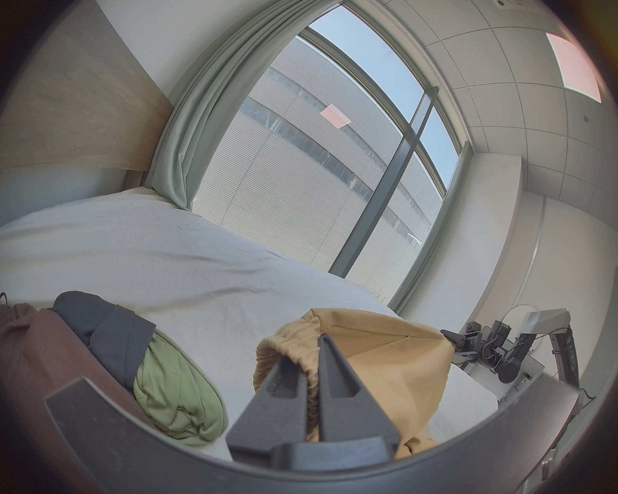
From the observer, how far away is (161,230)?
0.45 metres

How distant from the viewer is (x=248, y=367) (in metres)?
0.24

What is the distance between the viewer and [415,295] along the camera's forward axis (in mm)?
1842

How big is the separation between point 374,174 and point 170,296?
166.2cm

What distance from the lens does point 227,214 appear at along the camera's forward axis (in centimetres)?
104.0

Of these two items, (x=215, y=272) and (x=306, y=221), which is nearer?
(x=215, y=272)

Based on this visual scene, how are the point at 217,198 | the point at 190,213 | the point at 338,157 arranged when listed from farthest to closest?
1. the point at 338,157
2. the point at 217,198
3. the point at 190,213

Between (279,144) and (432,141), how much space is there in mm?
1902

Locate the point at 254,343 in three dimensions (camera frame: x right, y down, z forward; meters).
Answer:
(-0.111, 0.195, 0.302)

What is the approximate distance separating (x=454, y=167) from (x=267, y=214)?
272.9cm

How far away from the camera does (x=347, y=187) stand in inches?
53.67

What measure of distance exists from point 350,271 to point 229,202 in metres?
1.17

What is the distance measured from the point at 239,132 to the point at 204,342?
114.4cm

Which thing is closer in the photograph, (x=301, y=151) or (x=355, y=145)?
(x=301, y=151)

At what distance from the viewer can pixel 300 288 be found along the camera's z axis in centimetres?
72.7

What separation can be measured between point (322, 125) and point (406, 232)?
1415mm

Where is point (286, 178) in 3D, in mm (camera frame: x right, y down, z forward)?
(-157, -495, 1134)

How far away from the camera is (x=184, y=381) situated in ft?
0.45

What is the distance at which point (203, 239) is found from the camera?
0.61 metres

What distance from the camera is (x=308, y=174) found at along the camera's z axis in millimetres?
1190

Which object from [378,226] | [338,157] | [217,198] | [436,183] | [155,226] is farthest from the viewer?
[436,183]

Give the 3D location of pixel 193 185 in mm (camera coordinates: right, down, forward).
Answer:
(-651, -349, 795)
